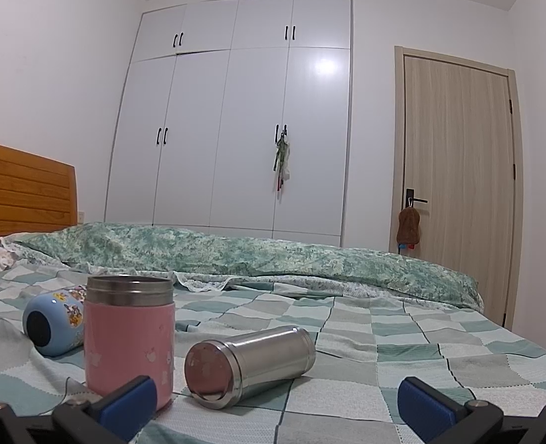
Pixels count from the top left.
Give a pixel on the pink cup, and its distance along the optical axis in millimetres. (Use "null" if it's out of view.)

(129,338), 265mm

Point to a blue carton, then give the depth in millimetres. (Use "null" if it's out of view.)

null

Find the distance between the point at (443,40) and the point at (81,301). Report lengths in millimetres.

2781mm

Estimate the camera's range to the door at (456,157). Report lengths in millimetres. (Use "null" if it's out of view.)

2187mm

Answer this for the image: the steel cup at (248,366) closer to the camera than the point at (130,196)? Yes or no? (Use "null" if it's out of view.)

yes

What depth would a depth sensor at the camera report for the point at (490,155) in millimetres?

2145mm

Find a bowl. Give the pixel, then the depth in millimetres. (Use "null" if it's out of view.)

null

